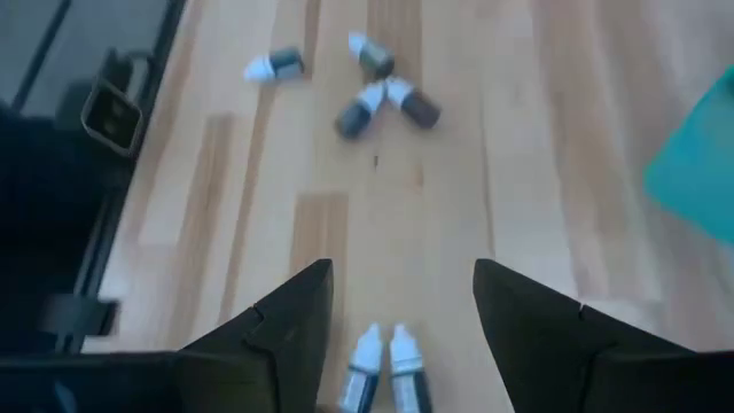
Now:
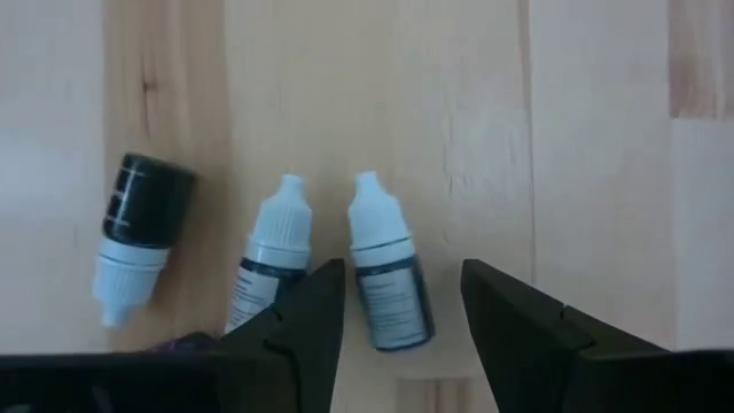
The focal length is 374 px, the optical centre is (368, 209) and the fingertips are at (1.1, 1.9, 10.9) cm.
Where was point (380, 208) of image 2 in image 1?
[404, 342]
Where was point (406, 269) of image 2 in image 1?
[412, 374]
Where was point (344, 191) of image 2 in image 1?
[391, 333]
